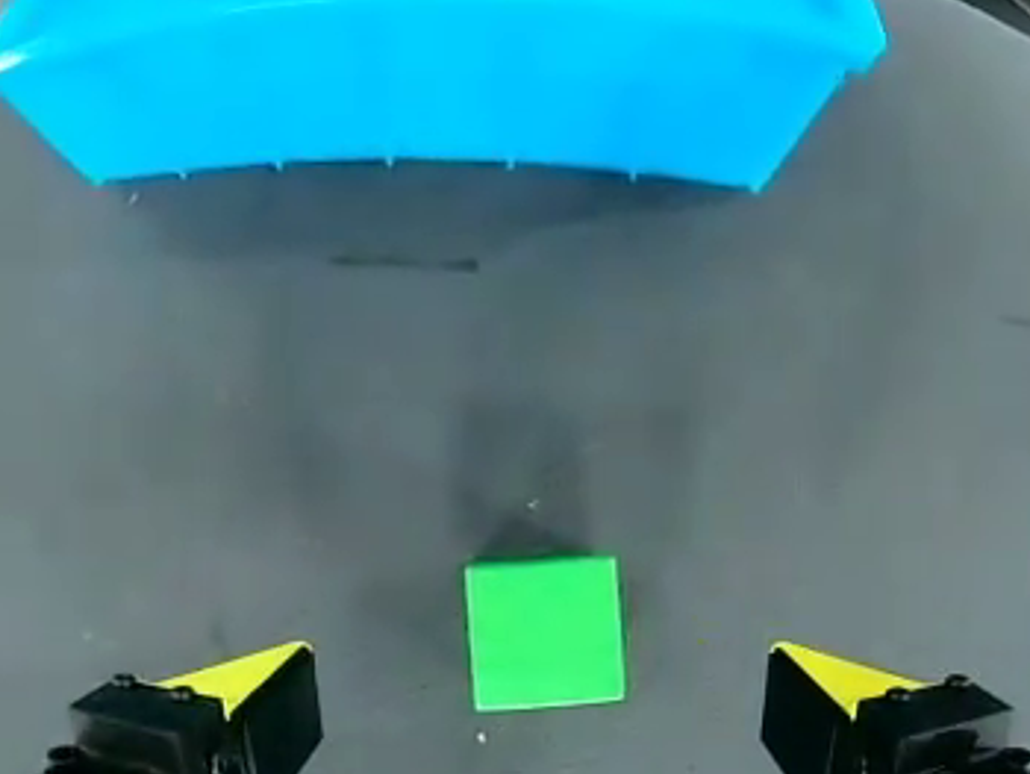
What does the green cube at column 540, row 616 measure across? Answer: 29 mm
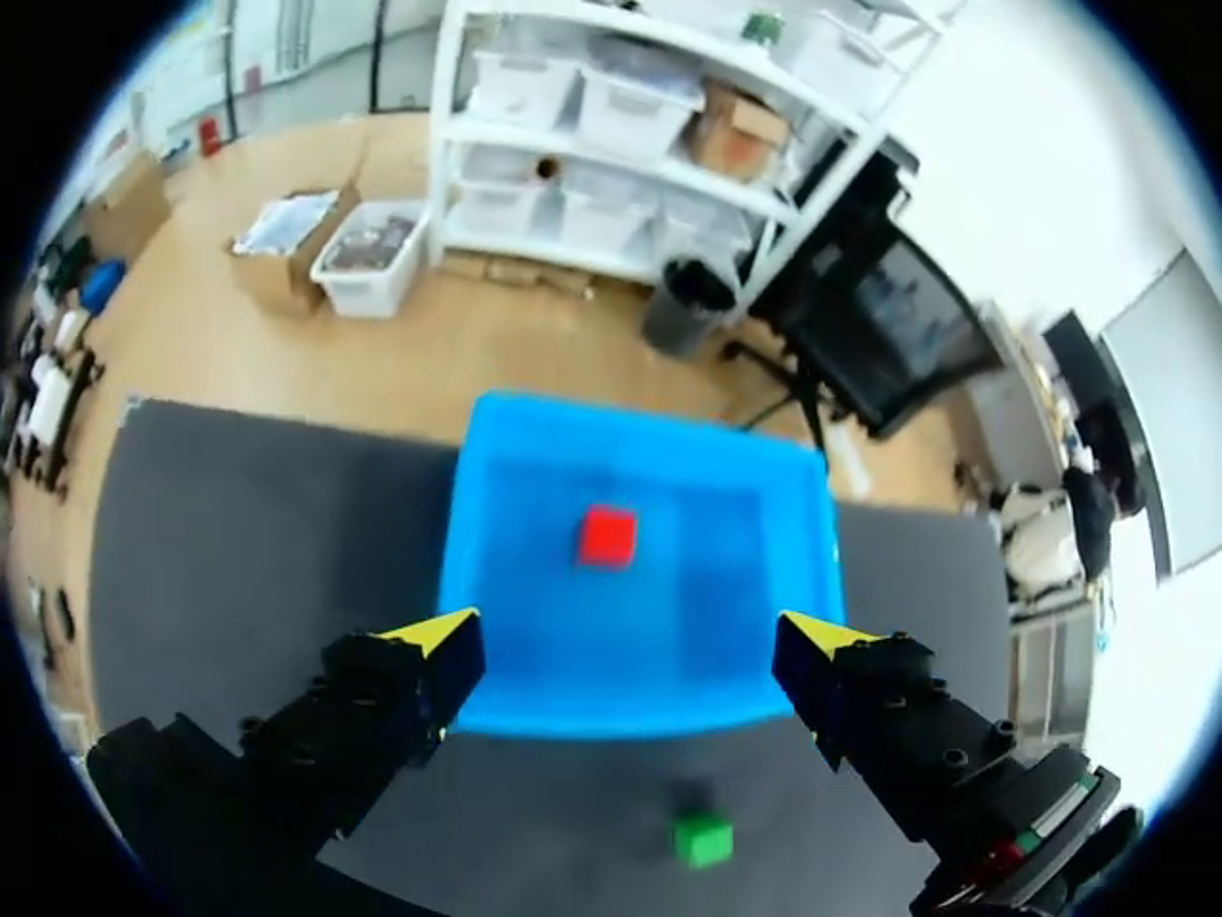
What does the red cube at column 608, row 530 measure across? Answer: 32 mm
